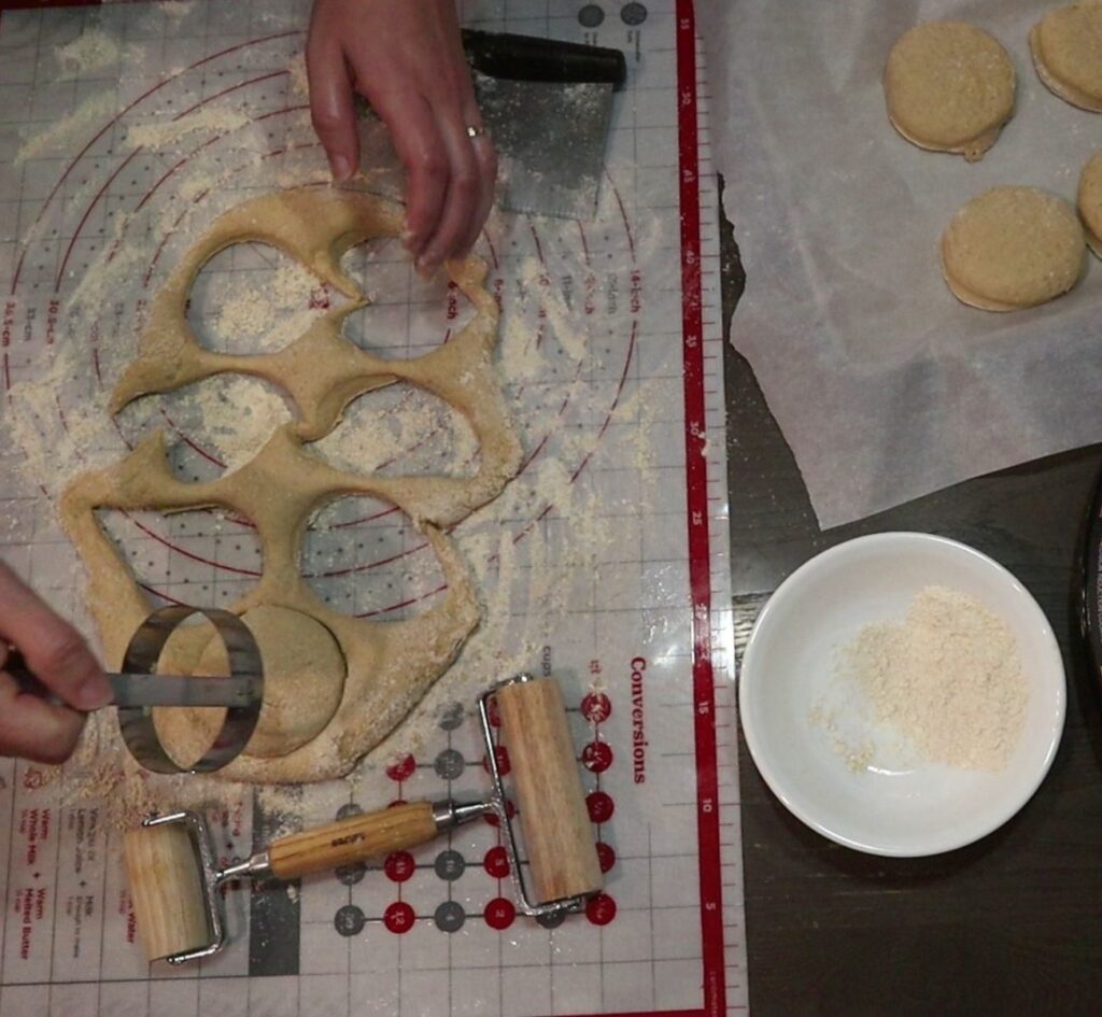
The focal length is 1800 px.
Q: Is the separation between the dough scrap at (304, 492) and the camera under 50 cm?
A: No.
Q: Is the separation between the white ceramic bowl at (809, 679) and the camera under 50 cm?
A: No.
Q: Is the separation between the round metal cookie cutter at (235, 715) and the camera under 40 cm?
A: No.
Q: Is the separation between the metal roller at (363, 836) and the camera under 200 cm?
A: Yes.
Q: Is the separation between the spot at (870, 442) and the camera under 60 cm?
A: No.
Q: Is the separation between the spot at (942, 512) and the camera under 58 cm?
A: No.
Q: What's the camera depth reading for the spot at (653, 191)? Use a full sentence.
A: The spot at (653, 191) appears at a camera distance of 98.7 cm.
